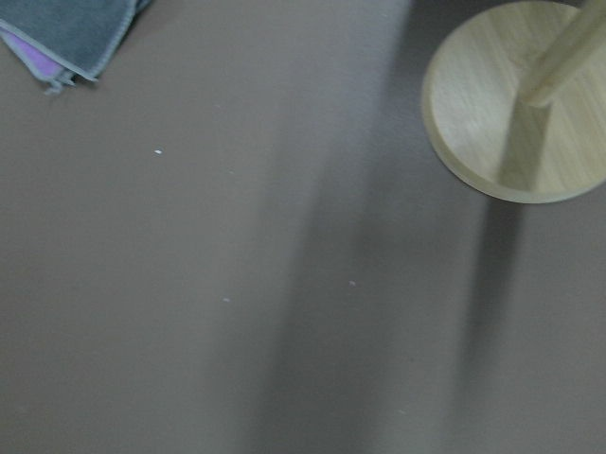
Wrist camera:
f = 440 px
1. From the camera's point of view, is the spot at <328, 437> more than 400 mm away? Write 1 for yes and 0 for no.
0
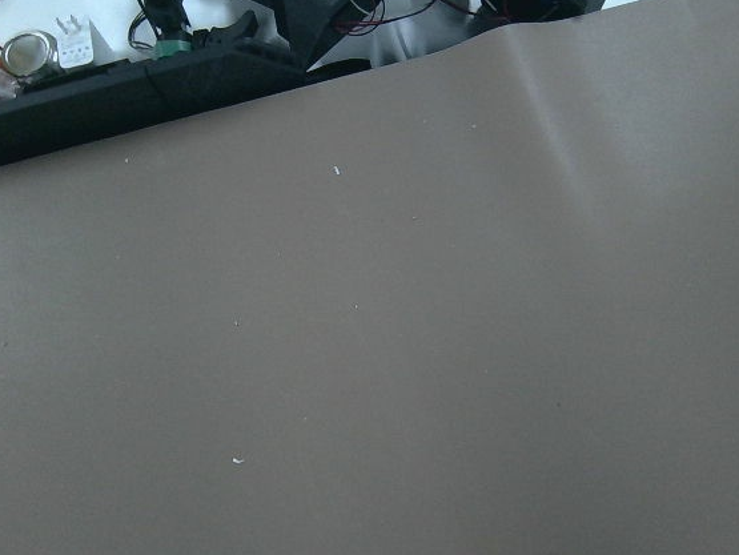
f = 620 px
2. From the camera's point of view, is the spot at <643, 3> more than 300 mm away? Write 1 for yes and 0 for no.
1
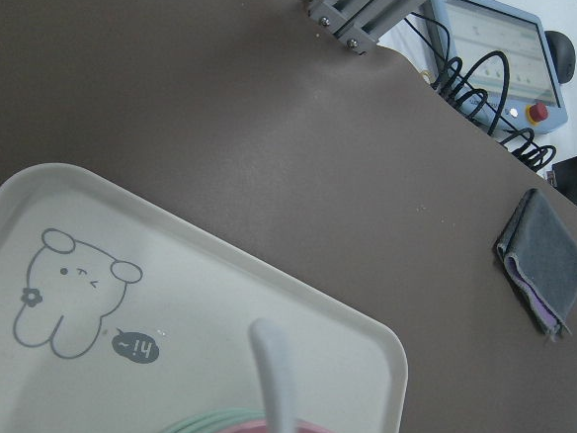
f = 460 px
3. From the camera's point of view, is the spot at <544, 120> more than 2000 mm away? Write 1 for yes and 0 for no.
0
